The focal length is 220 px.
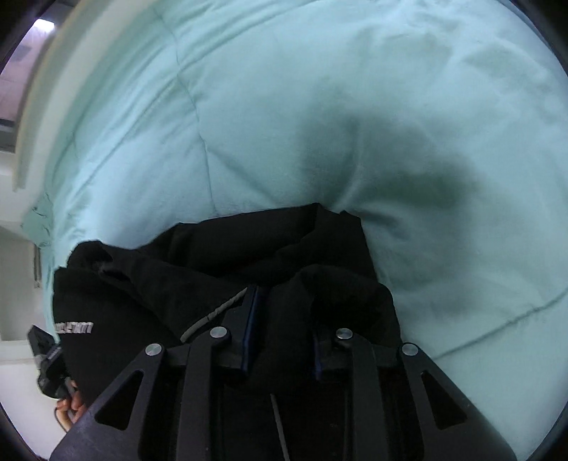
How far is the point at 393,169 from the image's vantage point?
12.4 cm

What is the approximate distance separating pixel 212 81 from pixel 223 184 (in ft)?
0.437

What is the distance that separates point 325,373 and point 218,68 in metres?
0.285

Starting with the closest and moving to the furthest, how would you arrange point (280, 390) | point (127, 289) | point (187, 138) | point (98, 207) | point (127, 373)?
point (127, 373), point (280, 390), point (127, 289), point (187, 138), point (98, 207)

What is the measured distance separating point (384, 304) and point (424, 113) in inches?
5.15

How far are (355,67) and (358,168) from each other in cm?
9.1

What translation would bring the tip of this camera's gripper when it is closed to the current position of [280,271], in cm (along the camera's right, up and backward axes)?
(-0.3, 1.5, -0.5)

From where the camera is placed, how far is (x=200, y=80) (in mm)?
200

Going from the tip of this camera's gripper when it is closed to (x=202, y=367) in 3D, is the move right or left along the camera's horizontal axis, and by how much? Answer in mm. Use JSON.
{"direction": "left", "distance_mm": 28}

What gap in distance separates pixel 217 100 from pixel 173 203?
0.119 m

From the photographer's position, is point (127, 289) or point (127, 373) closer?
point (127, 373)

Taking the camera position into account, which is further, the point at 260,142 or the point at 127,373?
the point at 260,142

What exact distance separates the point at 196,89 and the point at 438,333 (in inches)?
13.04

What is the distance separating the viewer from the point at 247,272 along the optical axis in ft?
0.471

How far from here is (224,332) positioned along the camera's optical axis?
7.8cm

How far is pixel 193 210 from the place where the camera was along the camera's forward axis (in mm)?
199

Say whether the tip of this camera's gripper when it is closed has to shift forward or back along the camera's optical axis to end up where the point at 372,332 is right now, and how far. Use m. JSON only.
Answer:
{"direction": "back", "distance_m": 0.026}

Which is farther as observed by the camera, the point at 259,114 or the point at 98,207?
the point at 98,207

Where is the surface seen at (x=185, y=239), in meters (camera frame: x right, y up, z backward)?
(-0.077, -0.001, -0.159)

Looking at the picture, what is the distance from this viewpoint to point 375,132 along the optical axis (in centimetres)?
13.0

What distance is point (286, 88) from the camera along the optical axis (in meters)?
0.156

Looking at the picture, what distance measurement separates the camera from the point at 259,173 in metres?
0.170

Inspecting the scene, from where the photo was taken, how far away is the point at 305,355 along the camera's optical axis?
0.081 m

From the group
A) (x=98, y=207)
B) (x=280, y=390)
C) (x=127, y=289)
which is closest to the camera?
(x=280, y=390)

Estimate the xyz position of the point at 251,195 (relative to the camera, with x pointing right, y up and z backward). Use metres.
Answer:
(-0.026, 0.034, -0.174)

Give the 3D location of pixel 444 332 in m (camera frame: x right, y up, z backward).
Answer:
(0.108, -0.064, -0.106)

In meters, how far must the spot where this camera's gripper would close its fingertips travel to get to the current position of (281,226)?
0.045
